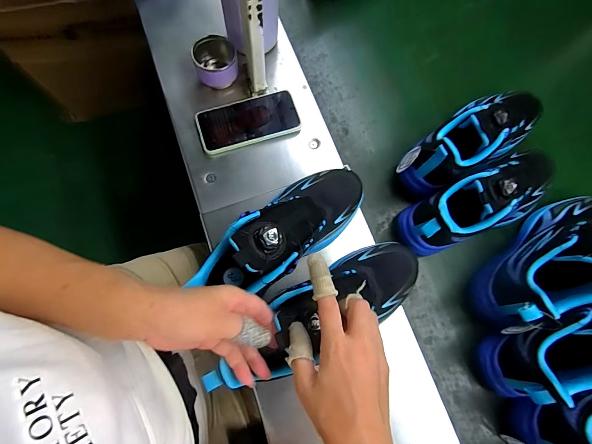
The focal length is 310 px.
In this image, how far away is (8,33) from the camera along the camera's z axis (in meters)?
0.824

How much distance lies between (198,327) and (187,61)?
1.539 feet

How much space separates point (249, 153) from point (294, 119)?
0.091 meters

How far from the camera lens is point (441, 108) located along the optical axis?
0.580 meters

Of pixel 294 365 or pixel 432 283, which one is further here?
pixel 432 283

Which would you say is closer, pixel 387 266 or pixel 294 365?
pixel 294 365

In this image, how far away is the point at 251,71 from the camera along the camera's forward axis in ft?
1.624

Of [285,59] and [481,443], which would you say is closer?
[481,443]

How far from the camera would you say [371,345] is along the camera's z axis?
27.9cm

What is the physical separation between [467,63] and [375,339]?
1.967ft

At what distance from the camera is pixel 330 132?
0.541 meters

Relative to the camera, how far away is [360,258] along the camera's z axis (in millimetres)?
407

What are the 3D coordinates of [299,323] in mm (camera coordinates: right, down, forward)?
(3, 102, 314)

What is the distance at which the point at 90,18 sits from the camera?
0.841m

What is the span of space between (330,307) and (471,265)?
358mm

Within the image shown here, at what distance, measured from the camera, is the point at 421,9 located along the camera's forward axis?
0.640 metres

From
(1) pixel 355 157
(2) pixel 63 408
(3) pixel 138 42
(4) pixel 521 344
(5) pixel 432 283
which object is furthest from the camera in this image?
(3) pixel 138 42

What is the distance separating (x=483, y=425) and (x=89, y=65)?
4.478 feet

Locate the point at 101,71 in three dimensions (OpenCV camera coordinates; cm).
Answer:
(-66.4, -51.4, 106.1)

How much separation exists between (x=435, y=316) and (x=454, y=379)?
0.089 meters

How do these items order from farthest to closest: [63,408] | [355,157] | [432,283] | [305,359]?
[355,157], [432,283], [305,359], [63,408]

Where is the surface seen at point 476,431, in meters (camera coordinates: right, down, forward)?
(0.252, 0.293, 0.435)

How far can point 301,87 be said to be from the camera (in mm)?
537
